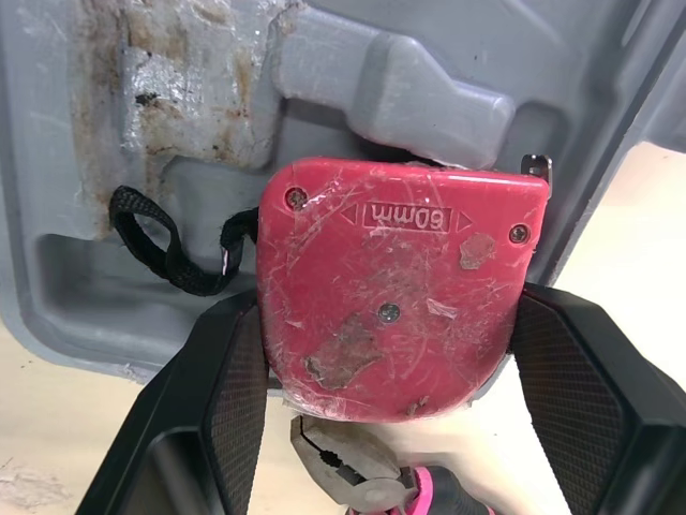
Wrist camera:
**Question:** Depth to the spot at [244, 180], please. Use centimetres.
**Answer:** Seen from the camera, the spot at [244, 180] lies at a depth of 10.0 centimeters.

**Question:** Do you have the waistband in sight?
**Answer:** nope

